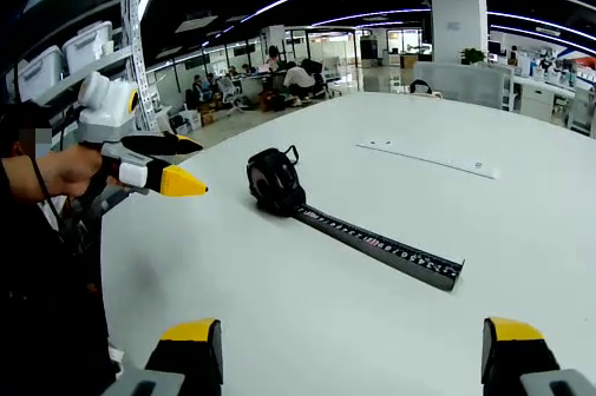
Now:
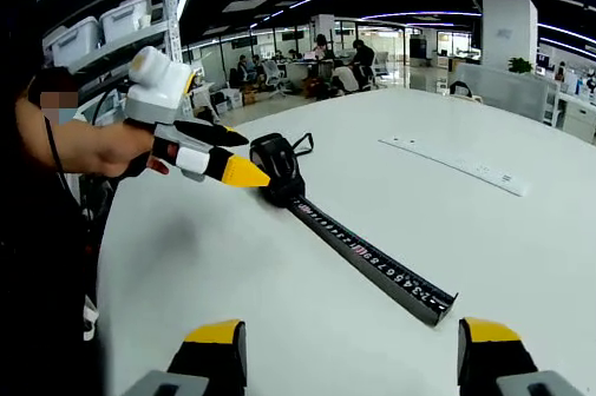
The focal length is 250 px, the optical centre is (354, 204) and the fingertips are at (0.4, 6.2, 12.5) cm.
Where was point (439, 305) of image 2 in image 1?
[451, 272]
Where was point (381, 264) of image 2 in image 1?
[395, 250]
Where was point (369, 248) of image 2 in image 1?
[380, 238]
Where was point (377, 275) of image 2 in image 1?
[392, 259]
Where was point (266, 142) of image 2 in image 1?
[266, 157]
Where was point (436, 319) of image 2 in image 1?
[451, 285]
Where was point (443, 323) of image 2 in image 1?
[457, 288]
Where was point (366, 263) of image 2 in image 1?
[381, 251]
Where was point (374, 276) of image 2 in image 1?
[391, 261]
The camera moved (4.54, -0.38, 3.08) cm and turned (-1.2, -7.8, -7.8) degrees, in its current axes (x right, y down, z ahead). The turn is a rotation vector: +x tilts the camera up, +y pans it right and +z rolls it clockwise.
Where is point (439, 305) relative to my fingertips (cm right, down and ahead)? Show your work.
In image 1: (451, 272)
Lens distortion: significant, but it mostly cancels in the depth
Without the rotation = (451, 272) rotated by (1.2, 7.8, 7.8) degrees = (481, 286)
Parallax in x = 481 - 439 = 42 px
Pixels from centre = 481 - 354 = 127 px
Depth = (focal length * move right - pixels from centre * move ahead) / parallax = (250 * 4.54 - 127 * 3.08) / 42 = (1135 - 391.16) / 42 = 743.84 / 42 = 17.7 cm
Right of the camera ≈ 6.8 cm
Down from the camera ≈ 8.0 cm
From the fingertips = (right, down, depth) - fingertips = (6.8, 8.0, 17.7) - (0.4, 6.2, 12.5) = (6.4, 1.8, 5.2) cm
Between the fingers? no
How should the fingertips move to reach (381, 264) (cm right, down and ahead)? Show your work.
In image 1: (395, 250)
Lens distortion: small
Without the rotation = (395, 250) rotated by (1.2, 7.8, 7.8) degrees = (424, 254)
Parallax in x = 424 - 381 = 43 px
Pixels from centre = 424 - 354 = 70 px
Depth = (focal length * move right - pixels from centre * move ahead) / parallax = (250 * 4.54 - 70 * 3.08) / 43 = (1135 - 215.6) / 43 = 919.4 / 43 = 21.4 cm
Right of the camera ≈ 2.4 cm
Down from the camera ≈ 5.3 cm
From the fingertips = (right, down, depth) - fingertips = (2.4, 5.3, 21.4) - (0.4, 6.2, 12.5) = (2.0, -0.9, 8.9) cm
Between the fingers? no
